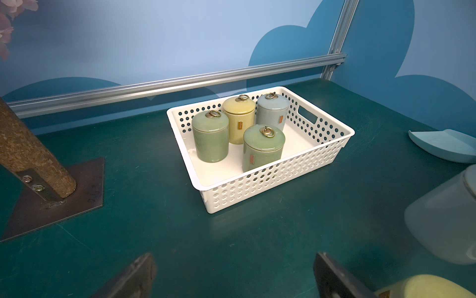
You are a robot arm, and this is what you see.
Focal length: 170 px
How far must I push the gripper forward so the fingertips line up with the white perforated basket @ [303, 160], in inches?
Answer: 9 in
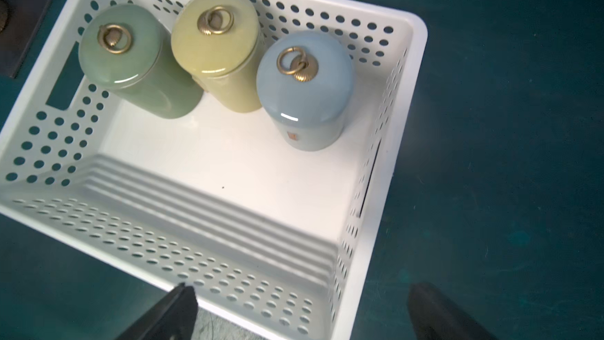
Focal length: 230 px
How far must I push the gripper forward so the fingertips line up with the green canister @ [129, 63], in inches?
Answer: 6 in
